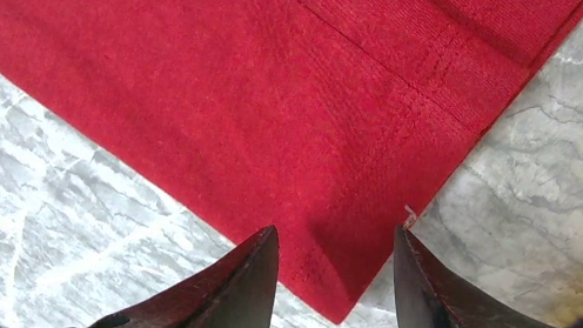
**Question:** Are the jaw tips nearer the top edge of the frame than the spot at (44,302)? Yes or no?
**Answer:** yes

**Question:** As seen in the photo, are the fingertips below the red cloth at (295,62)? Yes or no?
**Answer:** yes

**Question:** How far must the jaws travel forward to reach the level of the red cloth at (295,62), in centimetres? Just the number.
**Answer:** 4.2

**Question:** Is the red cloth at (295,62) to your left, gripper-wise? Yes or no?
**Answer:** yes

